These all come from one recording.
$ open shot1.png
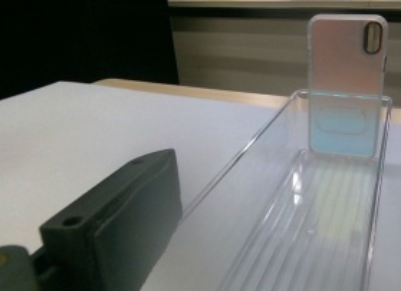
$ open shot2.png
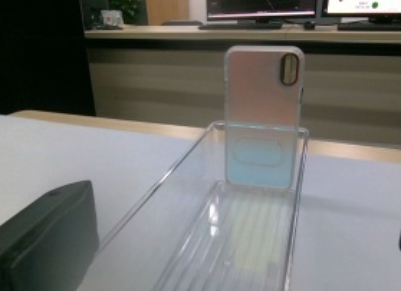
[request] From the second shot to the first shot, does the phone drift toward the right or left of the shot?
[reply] Right.
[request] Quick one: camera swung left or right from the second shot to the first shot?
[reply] Left.
